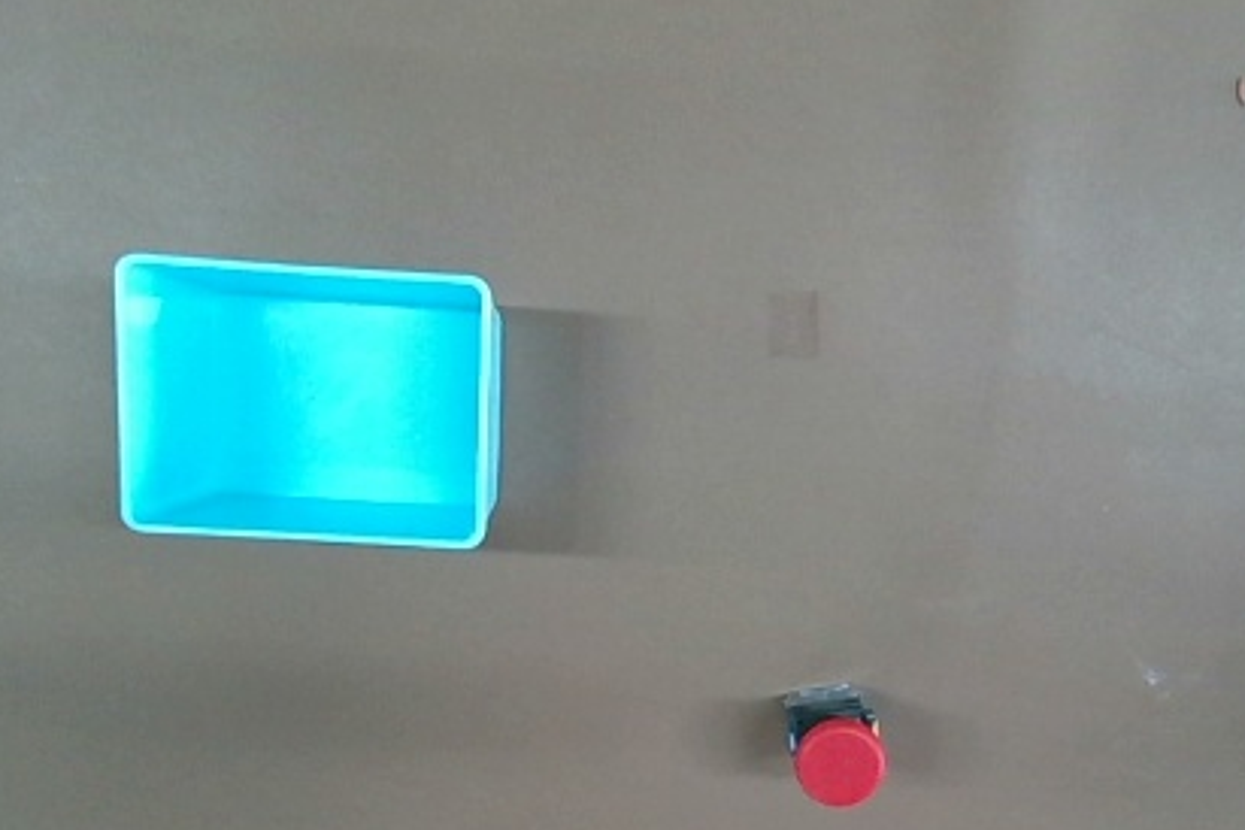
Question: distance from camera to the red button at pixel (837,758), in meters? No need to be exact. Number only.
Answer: 0.50

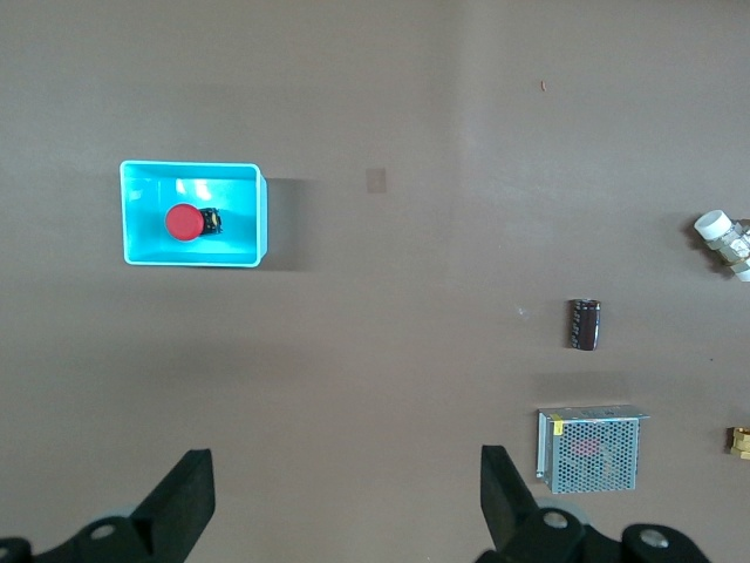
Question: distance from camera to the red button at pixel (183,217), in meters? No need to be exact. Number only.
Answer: 0.47

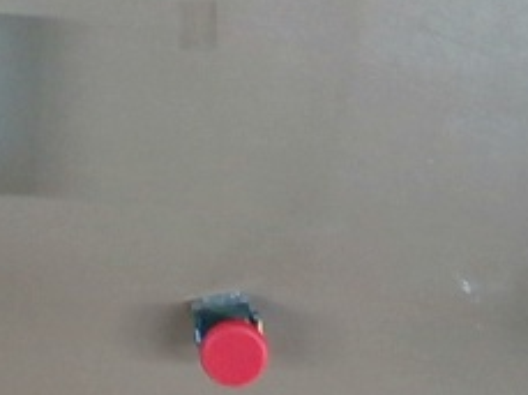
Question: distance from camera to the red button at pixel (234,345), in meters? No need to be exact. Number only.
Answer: 0.51

